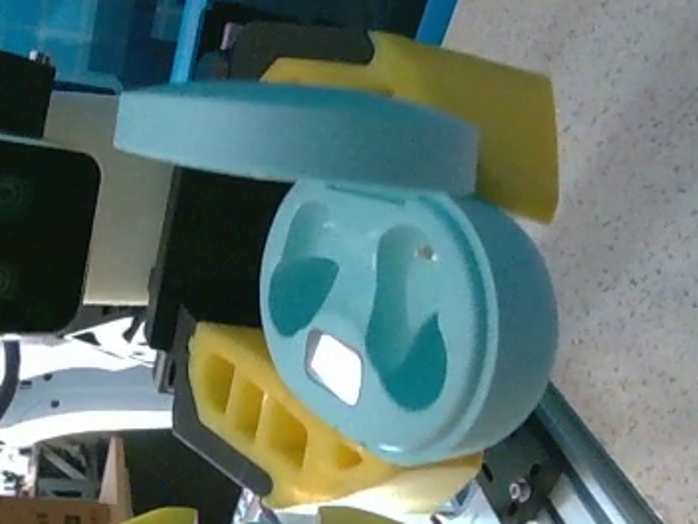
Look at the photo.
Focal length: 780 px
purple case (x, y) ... purple case not visible
the spot at pixel (461,360) depth (cm) ... 9.9
estimated depth of the spot at pixel (195,231) (cm) ... 17.5
